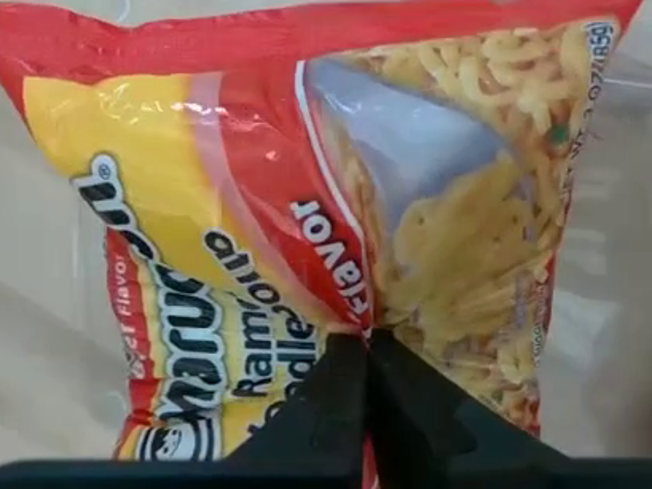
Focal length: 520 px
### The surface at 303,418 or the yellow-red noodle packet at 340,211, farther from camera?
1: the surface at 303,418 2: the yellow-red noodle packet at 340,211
2

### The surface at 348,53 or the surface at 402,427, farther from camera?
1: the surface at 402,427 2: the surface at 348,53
2

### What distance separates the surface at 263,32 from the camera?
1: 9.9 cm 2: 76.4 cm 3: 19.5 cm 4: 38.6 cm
1

